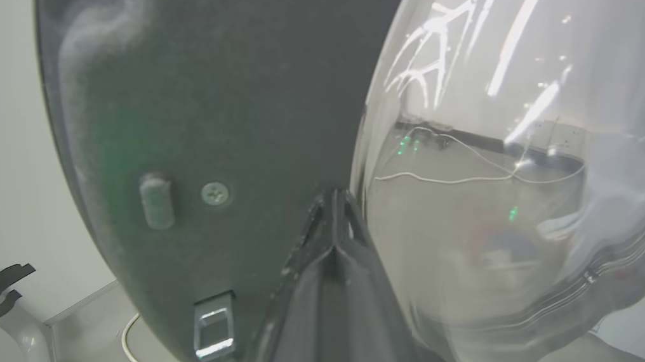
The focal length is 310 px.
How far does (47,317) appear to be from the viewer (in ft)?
2.804

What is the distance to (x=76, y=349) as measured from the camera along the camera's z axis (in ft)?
2.867

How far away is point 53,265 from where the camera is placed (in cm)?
81.3

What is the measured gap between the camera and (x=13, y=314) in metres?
0.784

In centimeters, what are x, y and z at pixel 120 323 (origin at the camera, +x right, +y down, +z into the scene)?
(-60.0, 42.3, 93.1)

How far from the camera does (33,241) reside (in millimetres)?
764

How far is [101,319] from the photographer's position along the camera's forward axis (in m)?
0.945

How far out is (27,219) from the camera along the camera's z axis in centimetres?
73.5

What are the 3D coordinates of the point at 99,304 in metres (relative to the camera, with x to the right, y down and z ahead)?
(-0.703, 0.392, 0.992)

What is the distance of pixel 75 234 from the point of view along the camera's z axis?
2.680 ft

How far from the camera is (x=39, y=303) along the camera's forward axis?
2.704 ft

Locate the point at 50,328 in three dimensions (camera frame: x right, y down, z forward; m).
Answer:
(-0.766, 0.417, 0.873)
